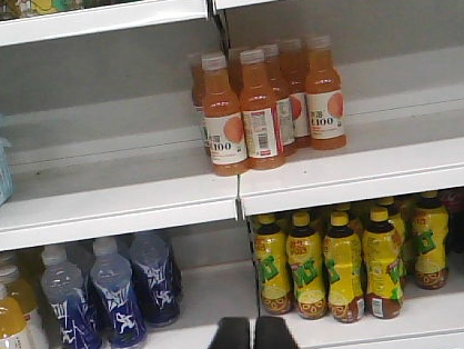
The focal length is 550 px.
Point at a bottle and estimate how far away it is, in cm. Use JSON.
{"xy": [323, 83], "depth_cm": 96.4}
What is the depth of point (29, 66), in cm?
110.0
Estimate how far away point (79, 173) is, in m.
1.090
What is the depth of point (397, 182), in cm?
83.2
